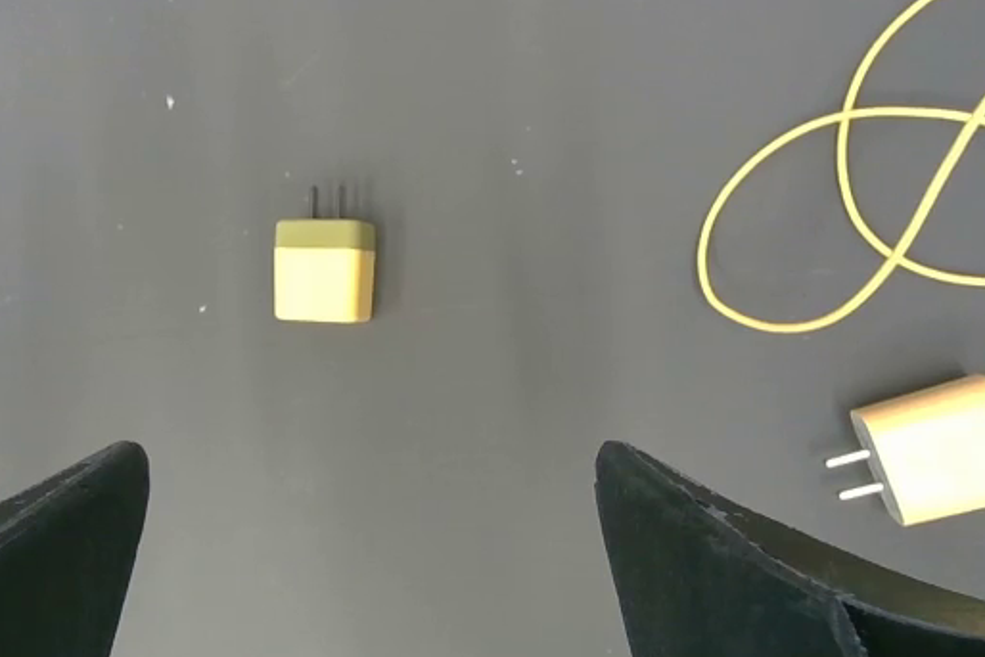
A tray lid slides in from the camera's right side. Which is hidden last: the plug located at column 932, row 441 or the yellow adapter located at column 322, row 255?
the yellow adapter

Horizontally in the camera view, the space between the yellow adapter and the plug lies on which side of the plug, left or right?
left

